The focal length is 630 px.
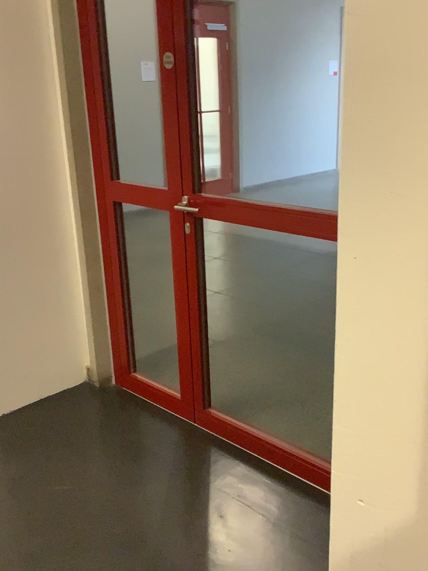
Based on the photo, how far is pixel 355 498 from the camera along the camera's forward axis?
4.99 feet

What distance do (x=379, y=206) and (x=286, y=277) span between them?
3674mm

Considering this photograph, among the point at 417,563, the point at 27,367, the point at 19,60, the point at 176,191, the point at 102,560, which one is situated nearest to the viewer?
the point at 417,563

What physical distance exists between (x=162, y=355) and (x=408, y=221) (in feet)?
8.60

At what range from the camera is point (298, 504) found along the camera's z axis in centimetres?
236

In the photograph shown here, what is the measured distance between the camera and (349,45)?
1252 millimetres

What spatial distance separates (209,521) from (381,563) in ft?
3.00

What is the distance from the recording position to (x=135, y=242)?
11.7 feet

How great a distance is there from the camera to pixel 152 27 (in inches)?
125

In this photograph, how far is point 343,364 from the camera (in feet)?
4.73

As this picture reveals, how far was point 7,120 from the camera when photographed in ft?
9.28

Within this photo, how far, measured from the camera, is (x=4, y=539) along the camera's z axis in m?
2.25

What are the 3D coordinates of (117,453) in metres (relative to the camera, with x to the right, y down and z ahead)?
(-0.42, 0.73, 2.75)

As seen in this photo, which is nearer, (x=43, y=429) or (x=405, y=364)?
(x=405, y=364)

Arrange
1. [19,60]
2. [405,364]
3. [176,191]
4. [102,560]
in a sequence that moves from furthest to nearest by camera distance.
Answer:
[19,60] > [176,191] > [102,560] > [405,364]

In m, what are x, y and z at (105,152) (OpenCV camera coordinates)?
(-0.50, -0.61, 2.92)

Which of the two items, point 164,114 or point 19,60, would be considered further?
point 19,60

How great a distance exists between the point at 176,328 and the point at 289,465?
765 mm

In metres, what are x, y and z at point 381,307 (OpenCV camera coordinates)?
(0.36, 0.05, 1.33)

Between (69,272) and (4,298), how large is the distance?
37 centimetres

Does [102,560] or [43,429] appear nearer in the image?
[102,560]

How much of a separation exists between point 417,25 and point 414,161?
0.80 ft

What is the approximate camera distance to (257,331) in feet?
13.1
